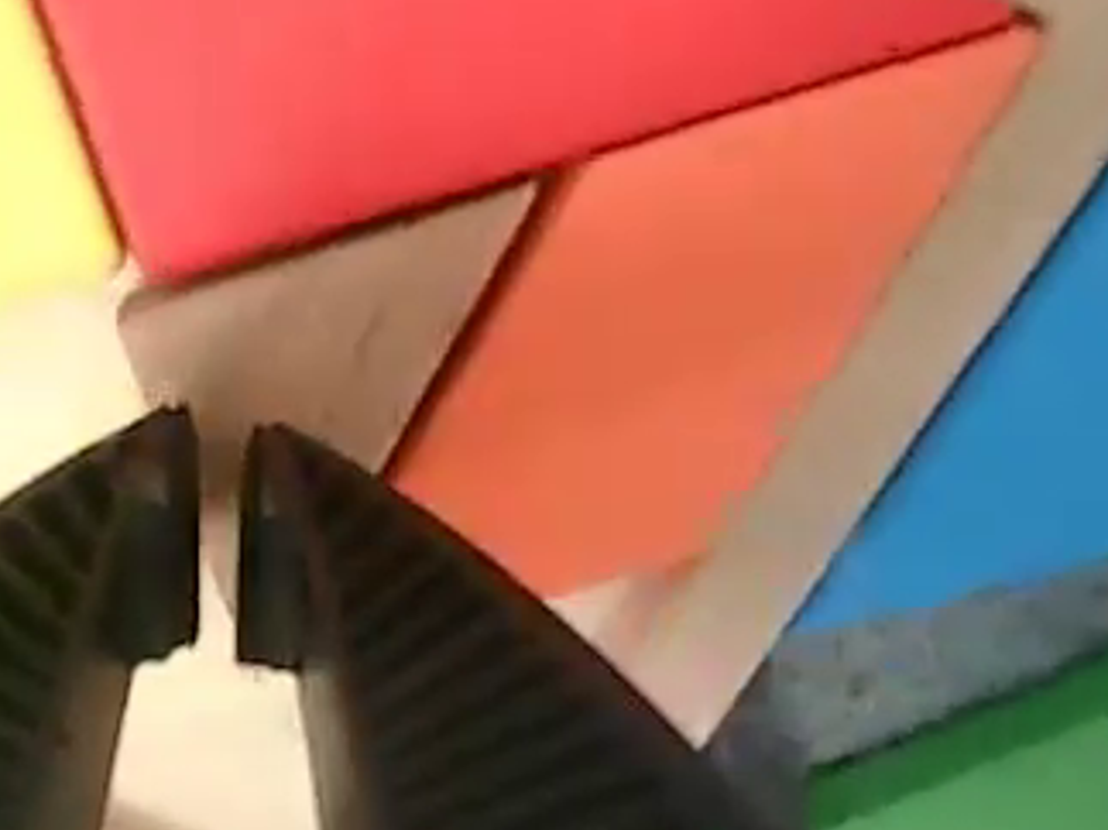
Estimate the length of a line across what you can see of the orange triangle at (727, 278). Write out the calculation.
Physical size ≈ 2.6 cm
Endpoints: (567, 171), (841, 354)
Size in pixels = √((841 - 567)² + (354 - 171)²) = 329 px
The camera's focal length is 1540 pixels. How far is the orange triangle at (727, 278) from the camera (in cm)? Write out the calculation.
Depth = focal length × physical size / size in pixels = 1540 × 2.6 / 329 = 12.2 cm
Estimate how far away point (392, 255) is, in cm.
12.0
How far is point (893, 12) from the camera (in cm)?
11.4
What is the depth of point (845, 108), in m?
0.117
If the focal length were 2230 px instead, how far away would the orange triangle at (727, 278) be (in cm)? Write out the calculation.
Depth = focal length × physical size / size in pixels = 2230 × 2.6 / 329 = 17.6 cm
